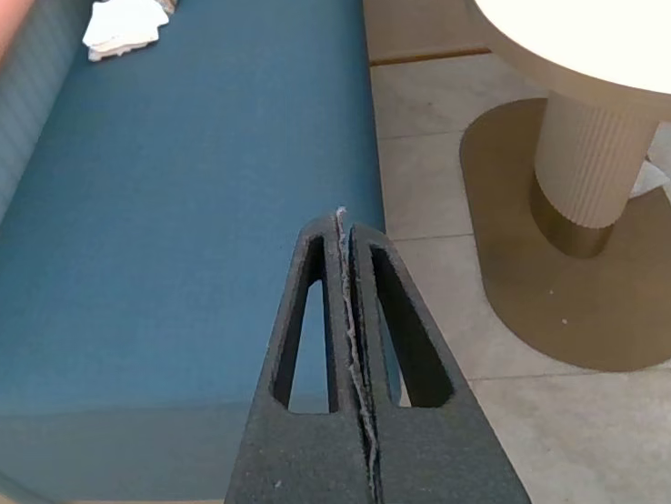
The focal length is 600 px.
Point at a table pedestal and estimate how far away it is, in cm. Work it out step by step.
Pixel: (594, 277)
Opposite edges: (480, 265), (670, 206)
Span in the image = √((670 − 480)² + (265 − 206)²) = 199 px
True span ≈ 44.6 cm
Depth = focal length × true span ÷ span in the image = 600 × 44.6 ÷ 199 = 134.5 cm
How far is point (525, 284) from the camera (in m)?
1.262
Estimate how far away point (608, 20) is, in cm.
39.7
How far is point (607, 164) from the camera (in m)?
1.064
